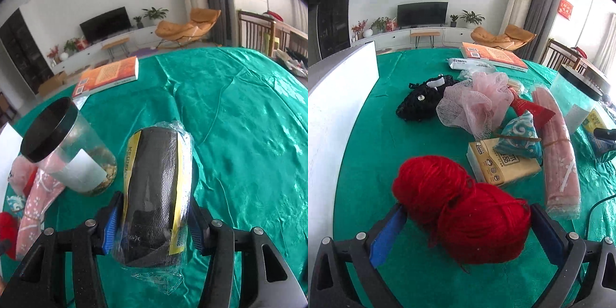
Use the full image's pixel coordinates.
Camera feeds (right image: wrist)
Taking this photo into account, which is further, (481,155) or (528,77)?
(528,77)

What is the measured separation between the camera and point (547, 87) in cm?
36.4

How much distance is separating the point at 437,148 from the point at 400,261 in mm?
131

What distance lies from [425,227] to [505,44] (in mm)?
2002

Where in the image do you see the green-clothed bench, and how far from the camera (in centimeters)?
[374,147], 16.5 centimeters

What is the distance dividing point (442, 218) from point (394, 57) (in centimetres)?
49.8

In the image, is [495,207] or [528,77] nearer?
[495,207]

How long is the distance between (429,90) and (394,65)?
0.270 m

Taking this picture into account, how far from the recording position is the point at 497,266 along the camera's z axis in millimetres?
105

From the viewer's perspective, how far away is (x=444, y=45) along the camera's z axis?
2078mm

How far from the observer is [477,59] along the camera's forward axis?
35.9 centimetres

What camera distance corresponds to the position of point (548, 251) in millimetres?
63

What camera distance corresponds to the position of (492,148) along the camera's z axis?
0.502 ft

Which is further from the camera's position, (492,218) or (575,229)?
(575,229)

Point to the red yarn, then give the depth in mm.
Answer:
[462, 206], 87 mm

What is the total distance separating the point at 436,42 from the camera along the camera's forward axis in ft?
6.558

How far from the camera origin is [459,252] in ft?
0.277

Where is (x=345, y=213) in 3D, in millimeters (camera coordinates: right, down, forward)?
(-128, 62, 111)

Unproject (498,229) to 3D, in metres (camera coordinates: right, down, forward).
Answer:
(0.022, 0.046, 0.078)
